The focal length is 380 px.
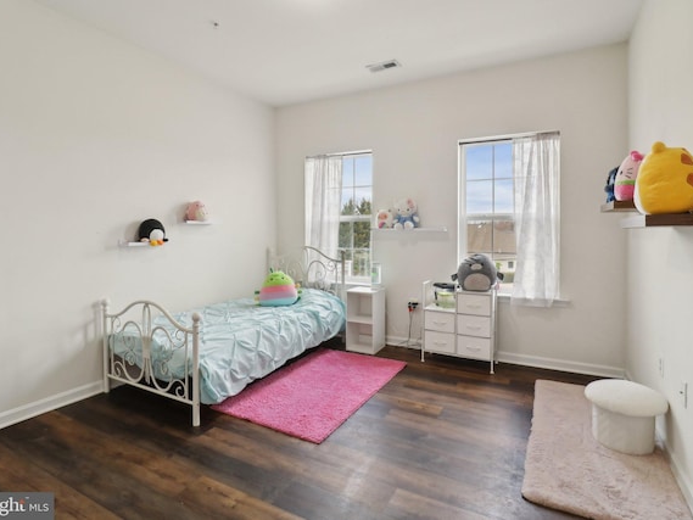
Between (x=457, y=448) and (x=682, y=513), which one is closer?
(x=682, y=513)

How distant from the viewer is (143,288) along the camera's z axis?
327 cm

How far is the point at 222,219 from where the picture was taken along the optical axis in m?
4.03

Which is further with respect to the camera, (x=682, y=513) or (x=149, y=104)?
(x=149, y=104)

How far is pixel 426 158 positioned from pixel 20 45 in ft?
10.4

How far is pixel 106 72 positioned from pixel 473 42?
9.32 feet

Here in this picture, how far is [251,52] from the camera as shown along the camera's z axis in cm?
329

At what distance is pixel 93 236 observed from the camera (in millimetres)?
2908

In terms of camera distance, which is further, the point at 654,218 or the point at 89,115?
the point at 89,115

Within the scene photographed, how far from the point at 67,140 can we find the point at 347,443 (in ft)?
9.07

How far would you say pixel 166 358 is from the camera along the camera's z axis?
8.48ft

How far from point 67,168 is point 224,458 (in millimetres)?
2241

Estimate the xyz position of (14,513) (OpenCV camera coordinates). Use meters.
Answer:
(-1.45, 1.11, 1.73)

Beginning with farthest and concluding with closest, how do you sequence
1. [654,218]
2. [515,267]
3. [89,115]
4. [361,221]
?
1. [361,221]
2. [515,267]
3. [89,115]
4. [654,218]

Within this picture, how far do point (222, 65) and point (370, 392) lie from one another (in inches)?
123

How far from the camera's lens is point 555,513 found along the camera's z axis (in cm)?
162

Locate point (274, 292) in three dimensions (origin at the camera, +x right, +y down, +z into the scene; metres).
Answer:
(-0.70, 0.32, 3.79)

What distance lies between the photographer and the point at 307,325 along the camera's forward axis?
11.4 ft

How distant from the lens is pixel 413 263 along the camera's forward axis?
3918 mm

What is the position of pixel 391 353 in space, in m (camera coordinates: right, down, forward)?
(0.45, 0.92, 3.77)

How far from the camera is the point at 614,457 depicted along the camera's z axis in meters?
1.96

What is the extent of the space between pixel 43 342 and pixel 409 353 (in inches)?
115

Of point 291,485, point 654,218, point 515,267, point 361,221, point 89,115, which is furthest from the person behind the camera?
point 361,221
